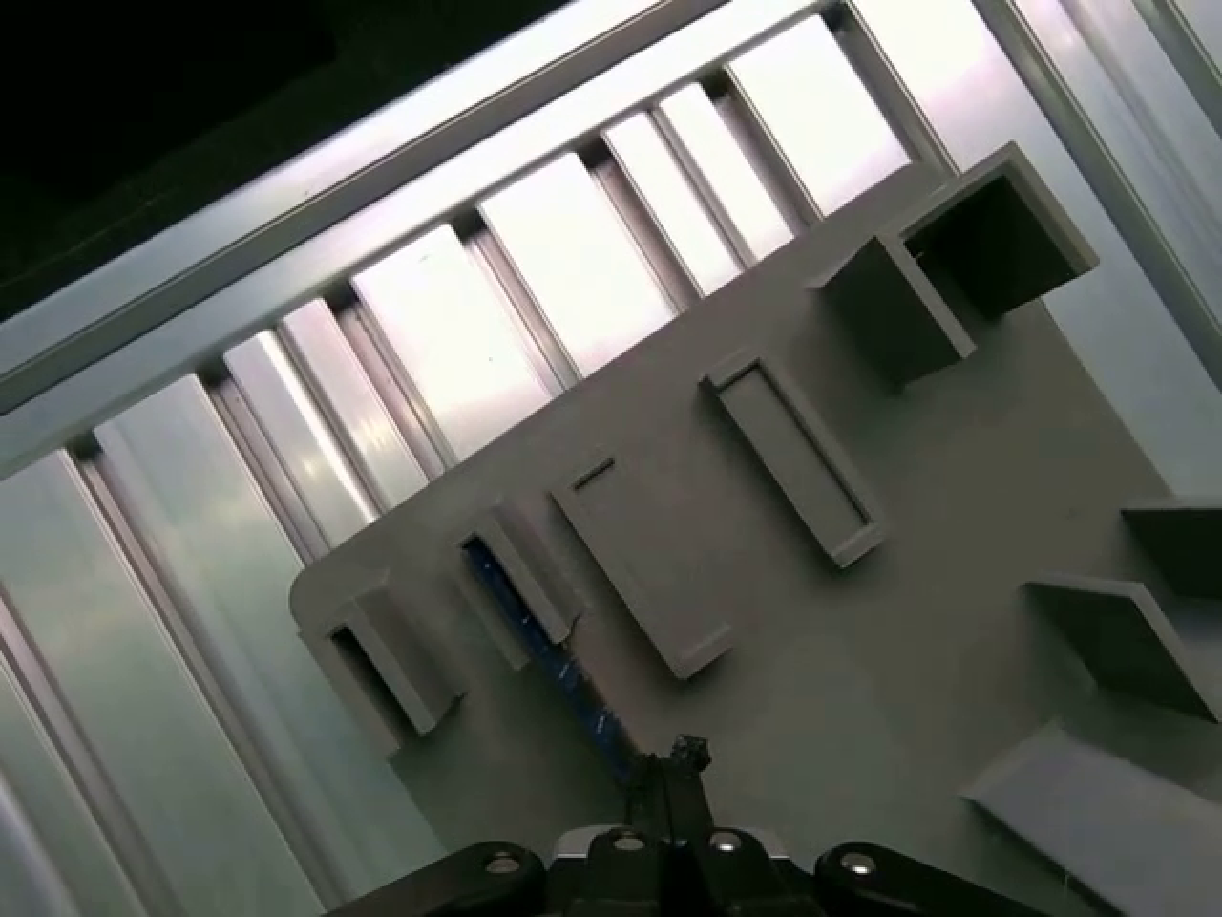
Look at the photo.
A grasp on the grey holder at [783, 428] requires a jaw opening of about 1.9 cm.
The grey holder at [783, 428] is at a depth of 18.7 cm.
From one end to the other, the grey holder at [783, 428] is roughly 5.7 cm.
